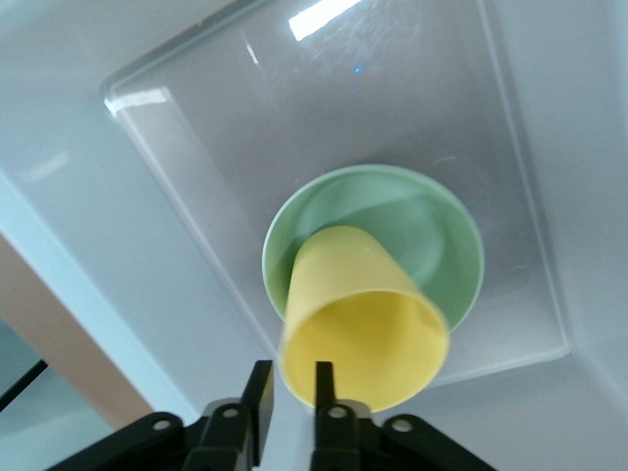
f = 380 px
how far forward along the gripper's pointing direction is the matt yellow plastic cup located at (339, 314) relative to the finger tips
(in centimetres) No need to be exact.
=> roughly 8 cm
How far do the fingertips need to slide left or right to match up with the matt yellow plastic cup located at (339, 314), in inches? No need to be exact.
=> right by 1 in
